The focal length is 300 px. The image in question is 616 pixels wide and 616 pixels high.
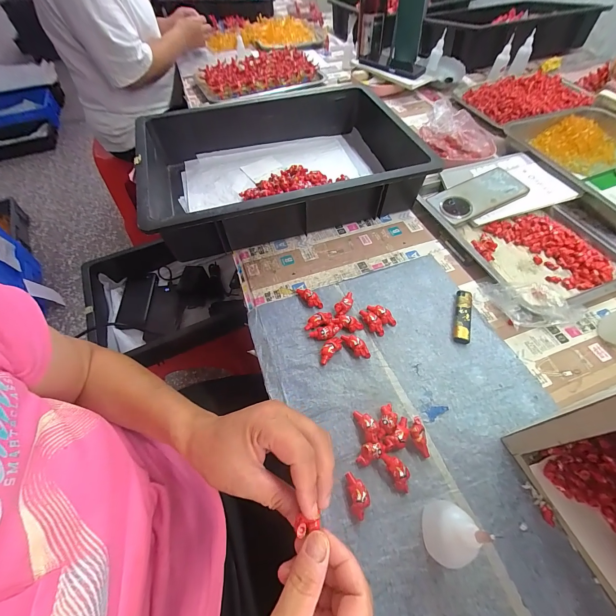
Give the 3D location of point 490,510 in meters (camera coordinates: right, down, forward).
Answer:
(0.173, 0.192, 0.280)

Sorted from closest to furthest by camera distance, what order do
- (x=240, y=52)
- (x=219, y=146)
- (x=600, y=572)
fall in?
(x=600, y=572), (x=219, y=146), (x=240, y=52)

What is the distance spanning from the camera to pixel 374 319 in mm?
383

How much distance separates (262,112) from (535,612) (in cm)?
77.3

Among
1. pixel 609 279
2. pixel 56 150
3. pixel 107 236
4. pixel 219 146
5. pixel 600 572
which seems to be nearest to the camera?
pixel 600 572

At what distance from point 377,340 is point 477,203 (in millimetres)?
313

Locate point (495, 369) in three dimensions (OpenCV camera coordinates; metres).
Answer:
(0.226, 0.075, 0.356)

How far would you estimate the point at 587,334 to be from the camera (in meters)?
0.380

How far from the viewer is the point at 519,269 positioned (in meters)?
0.441

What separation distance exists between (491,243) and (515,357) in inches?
7.42

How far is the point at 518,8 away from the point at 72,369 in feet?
4.639

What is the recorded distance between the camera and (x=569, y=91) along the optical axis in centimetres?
70.1

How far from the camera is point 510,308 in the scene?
37.9 centimetres

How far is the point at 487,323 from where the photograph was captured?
0.393 metres

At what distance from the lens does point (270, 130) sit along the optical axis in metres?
0.599

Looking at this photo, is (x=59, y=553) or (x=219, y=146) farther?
(x=219, y=146)

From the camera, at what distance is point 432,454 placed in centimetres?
30.7

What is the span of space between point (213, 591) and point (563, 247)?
635 millimetres

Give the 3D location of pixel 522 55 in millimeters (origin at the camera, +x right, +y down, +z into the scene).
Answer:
(547, -645, 754)

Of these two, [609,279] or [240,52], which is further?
[240,52]

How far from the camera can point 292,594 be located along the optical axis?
0.184 metres

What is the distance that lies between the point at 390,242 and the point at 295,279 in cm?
17.0

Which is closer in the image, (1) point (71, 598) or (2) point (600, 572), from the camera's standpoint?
(1) point (71, 598)
